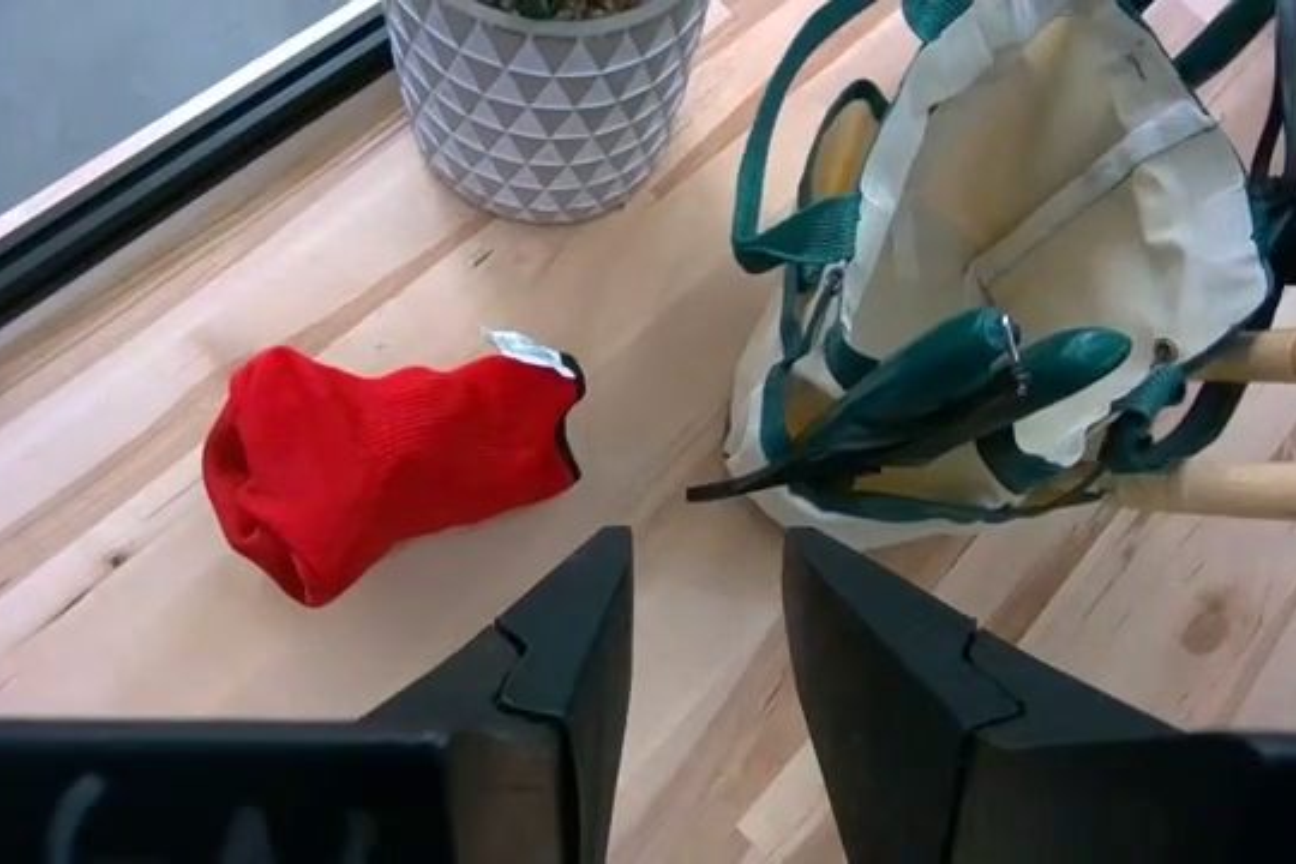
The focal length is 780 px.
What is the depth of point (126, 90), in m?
1.313
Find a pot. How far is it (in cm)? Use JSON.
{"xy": [548, 87], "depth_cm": 28.0}
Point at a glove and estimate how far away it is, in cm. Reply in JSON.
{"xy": [382, 469], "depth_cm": 26.9}
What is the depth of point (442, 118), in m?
0.317
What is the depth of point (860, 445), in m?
0.221
